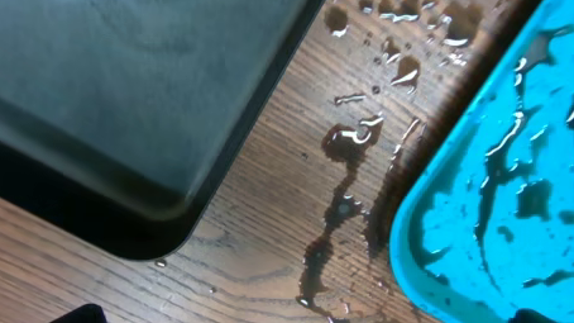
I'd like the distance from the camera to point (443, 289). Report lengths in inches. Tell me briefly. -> Roughly 8.8 inches.
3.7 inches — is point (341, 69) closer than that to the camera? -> Nope.
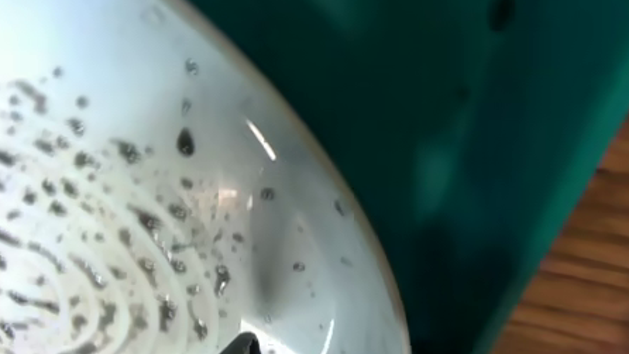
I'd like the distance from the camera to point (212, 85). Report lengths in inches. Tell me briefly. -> Roughly 2.9 inches.
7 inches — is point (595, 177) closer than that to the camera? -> Yep.
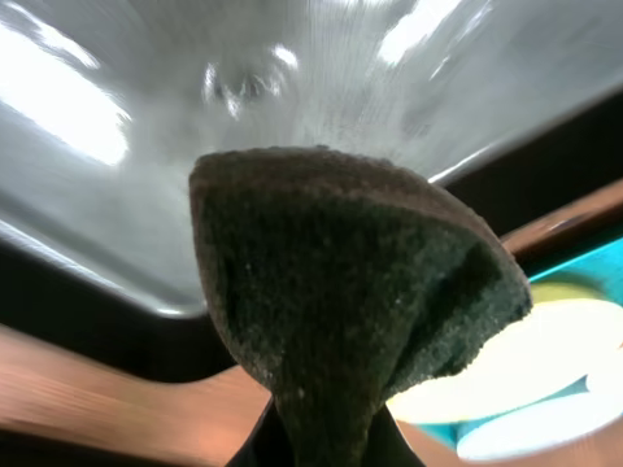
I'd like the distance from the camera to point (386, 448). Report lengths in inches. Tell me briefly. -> Roughly 2.3 inches.
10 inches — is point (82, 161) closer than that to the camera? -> Yep.
